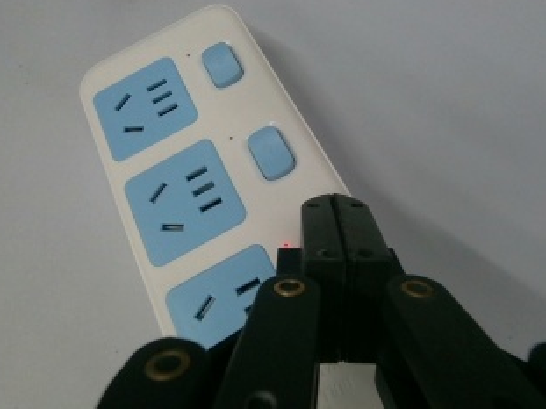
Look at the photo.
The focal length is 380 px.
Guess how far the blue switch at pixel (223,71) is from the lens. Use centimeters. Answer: Close to 13.7 cm.
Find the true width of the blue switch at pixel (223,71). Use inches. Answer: Just about 0.4 in.
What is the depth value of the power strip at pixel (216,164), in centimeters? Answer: It's about 12.6 cm away.
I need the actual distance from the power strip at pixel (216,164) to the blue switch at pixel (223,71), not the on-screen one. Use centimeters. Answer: That's roughly 3.6 cm.
